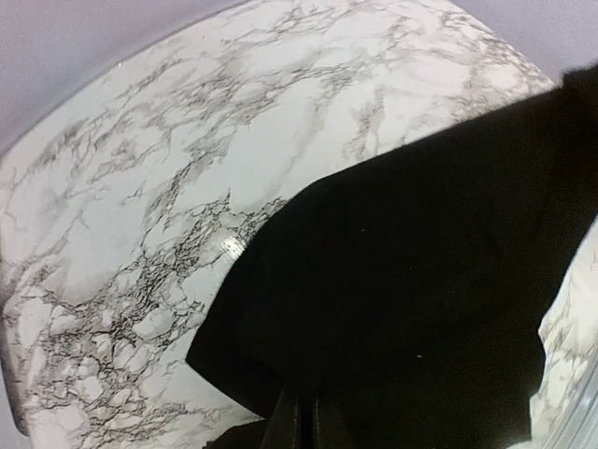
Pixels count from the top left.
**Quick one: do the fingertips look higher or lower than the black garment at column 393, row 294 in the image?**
lower

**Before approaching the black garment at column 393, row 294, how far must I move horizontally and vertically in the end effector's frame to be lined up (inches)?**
right: 3.0 inches, then down: 2.8 inches

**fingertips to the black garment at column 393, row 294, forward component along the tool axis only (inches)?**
6.0 inches

